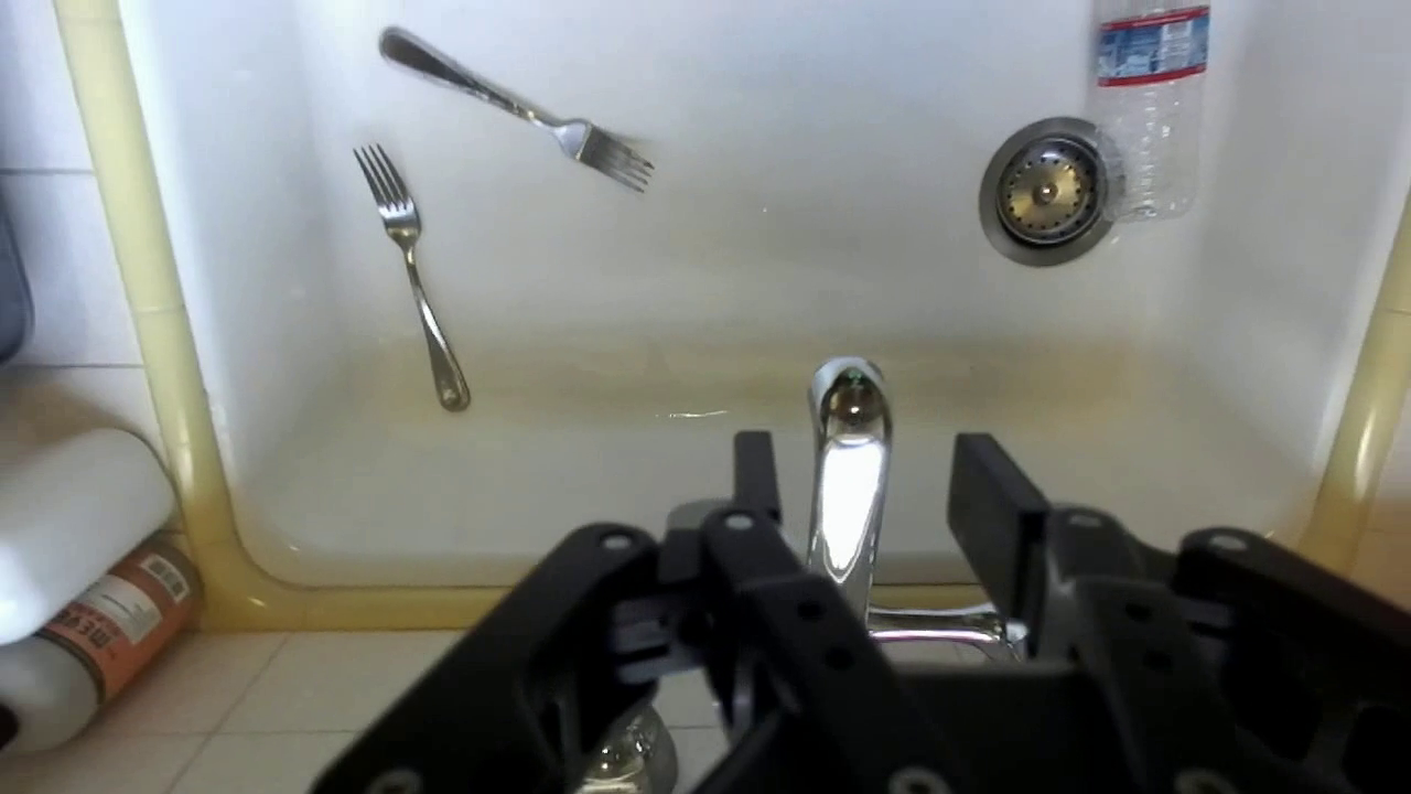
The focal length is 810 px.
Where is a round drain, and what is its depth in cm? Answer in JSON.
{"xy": [1045, 189], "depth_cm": 61.9}
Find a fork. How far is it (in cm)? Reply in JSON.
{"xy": [399, 213], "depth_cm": 61.2}
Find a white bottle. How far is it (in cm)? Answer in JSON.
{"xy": [1133, 84], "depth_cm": 54.3}
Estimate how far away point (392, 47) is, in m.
0.574
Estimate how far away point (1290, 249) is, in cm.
53.4
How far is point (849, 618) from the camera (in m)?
0.095
